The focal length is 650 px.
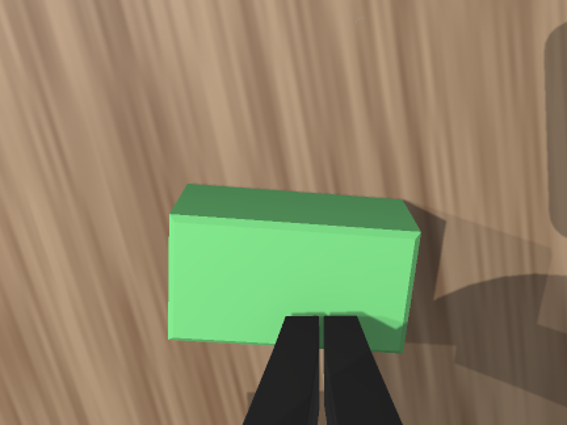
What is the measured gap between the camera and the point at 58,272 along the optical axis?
18.8cm

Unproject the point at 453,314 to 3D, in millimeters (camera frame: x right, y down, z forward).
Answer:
(51, 30, 190)

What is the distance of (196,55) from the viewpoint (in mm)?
170

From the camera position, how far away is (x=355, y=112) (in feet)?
0.568

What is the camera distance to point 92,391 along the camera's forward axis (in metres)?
0.199

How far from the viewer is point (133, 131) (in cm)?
17.6

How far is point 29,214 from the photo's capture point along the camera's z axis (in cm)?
18.3

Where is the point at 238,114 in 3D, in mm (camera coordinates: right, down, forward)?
(-12, -26, 174)

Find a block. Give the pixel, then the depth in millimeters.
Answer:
[288, 264], 153 millimeters

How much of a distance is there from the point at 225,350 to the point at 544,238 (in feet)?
0.324

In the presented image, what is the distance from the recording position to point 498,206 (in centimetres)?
18.0

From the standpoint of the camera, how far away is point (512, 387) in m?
0.197
